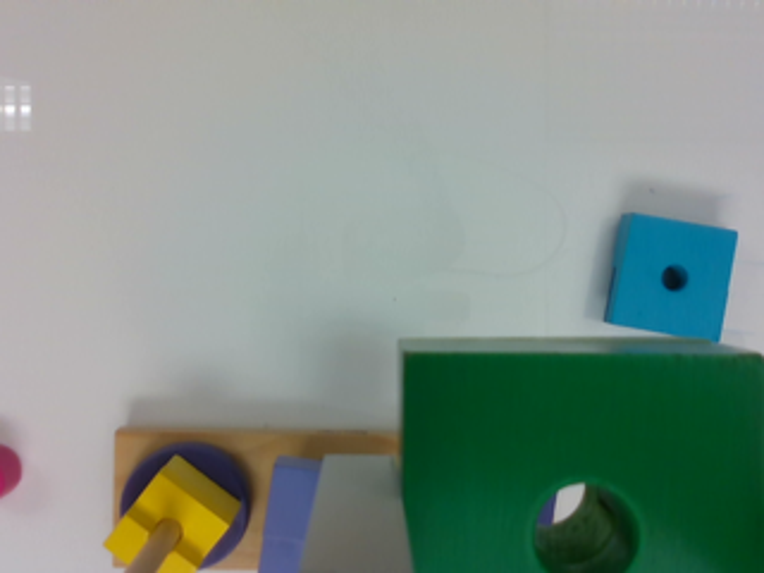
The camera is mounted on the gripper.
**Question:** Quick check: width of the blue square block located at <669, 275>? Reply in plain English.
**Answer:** Probably around 2.7 inches.

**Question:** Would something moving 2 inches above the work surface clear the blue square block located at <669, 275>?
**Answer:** yes

